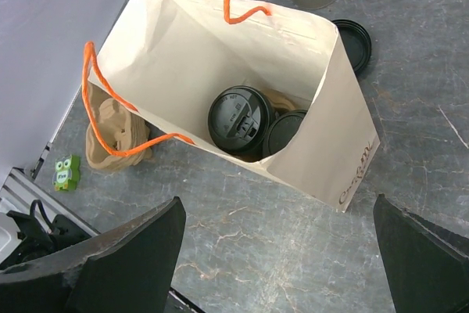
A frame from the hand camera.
[request] left or right of the gripper, the bag at column 180, row 52?
[A] left [B] right
[reply] [A] left
[request] What is the depth value of the round black lid at column 241, row 116?
[A] 42.3 cm [B] 74.8 cm
[reply] [A] 42.3 cm
[request] Would the gripper still be short of the bag at column 180, row 52 after advancing 10 cm in the direction it points?
[A] Yes [B] No
[reply] [A] Yes
